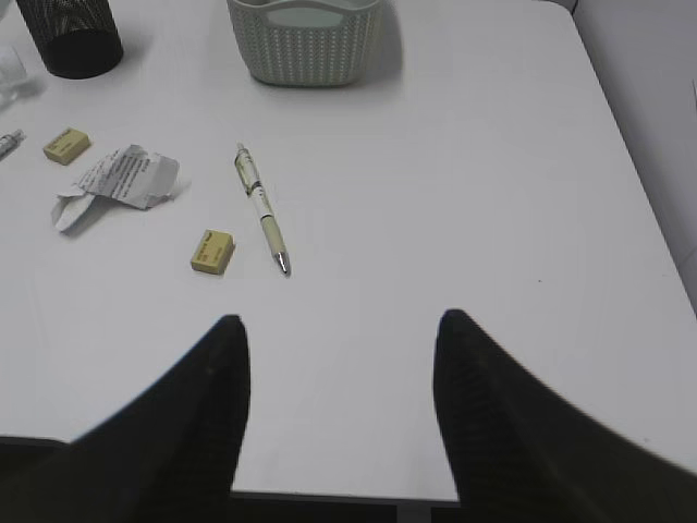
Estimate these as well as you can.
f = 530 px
**Along the viewing direction, how far away is the spot at [62, 404]? Use inches.**
13.3 inches

**distance camera the spot at [597, 464]
Use inches.**
2.6 inches

**Can you measure the spot at [168, 211] to the spot at [62, 404]? Use inches.**
6.5 inches

**what is distance of the spot at [420, 108] to the camera
Use inches.**
21.1 inches

